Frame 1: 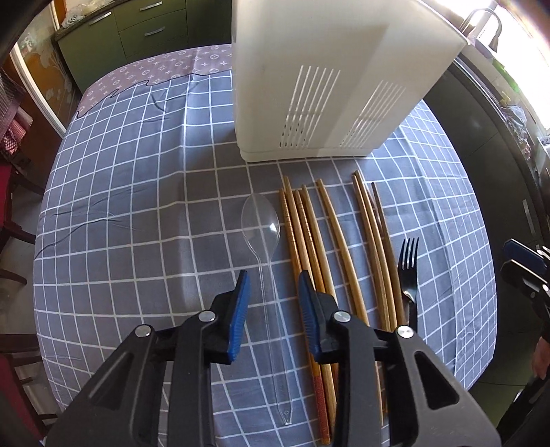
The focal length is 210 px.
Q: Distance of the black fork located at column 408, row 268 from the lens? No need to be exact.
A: around 157 mm
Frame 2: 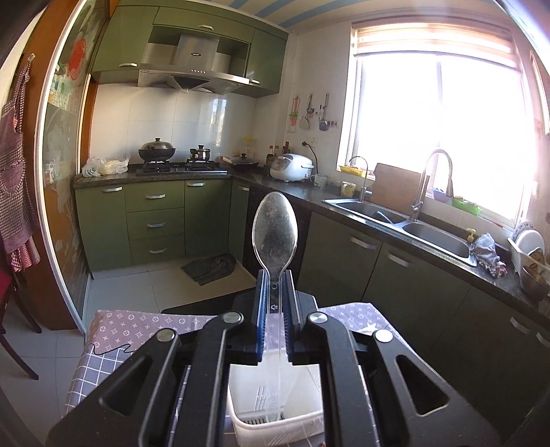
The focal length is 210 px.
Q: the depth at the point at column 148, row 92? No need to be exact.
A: around 1388 mm
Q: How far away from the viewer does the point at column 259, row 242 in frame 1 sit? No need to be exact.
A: around 151 mm
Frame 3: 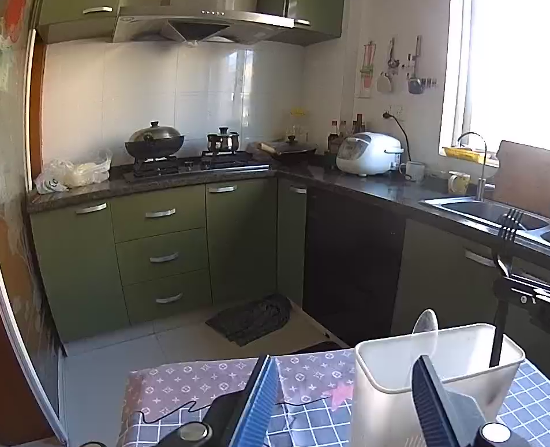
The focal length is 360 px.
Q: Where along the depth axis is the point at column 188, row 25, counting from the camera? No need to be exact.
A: around 1651 mm
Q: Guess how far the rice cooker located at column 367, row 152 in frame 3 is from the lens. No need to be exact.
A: around 1611 mm
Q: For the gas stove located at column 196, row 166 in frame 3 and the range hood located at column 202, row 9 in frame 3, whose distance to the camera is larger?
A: the gas stove
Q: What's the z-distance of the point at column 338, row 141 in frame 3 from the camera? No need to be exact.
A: around 1933 mm
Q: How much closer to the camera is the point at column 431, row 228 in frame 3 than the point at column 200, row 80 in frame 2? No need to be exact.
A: 349 mm
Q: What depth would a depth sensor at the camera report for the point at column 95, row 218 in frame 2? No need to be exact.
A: around 1096 mm
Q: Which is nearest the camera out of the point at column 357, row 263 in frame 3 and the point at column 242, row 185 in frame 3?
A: the point at column 357, row 263 in frame 3
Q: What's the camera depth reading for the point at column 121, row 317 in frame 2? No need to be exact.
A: around 296 mm
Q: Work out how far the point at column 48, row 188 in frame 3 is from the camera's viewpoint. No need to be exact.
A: around 1473 mm
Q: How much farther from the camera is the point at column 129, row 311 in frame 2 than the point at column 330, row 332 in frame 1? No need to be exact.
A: 242 mm
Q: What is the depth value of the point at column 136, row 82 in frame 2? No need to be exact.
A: around 1232 mm
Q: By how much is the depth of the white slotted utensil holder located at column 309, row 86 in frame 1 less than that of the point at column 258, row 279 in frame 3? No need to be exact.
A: 1881 mm
